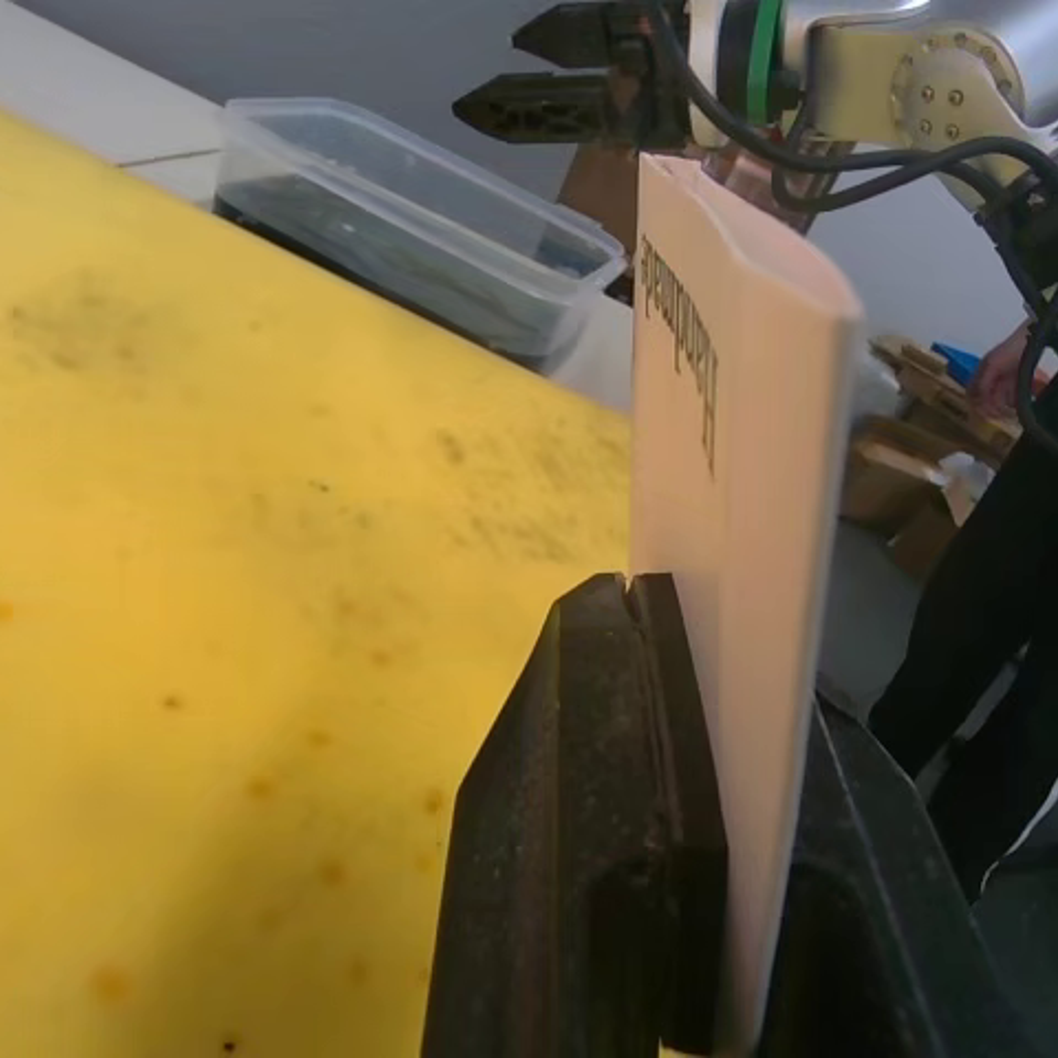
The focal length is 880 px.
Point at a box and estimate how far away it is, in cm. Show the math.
Position in the image: (325, 177)
Opposite edges: (223, 129), (589, 308)
Apparent span = √((589 - 223)² + (308 - 129)²) = 407 px
Physical span ≈ 18.2 cm
Distance from the camera = focal length · physical span / apparent span = 880 · 18.2 / 407 = 39.4 cm
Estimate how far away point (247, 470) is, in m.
0.245
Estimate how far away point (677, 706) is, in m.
0.065
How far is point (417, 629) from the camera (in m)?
0.223
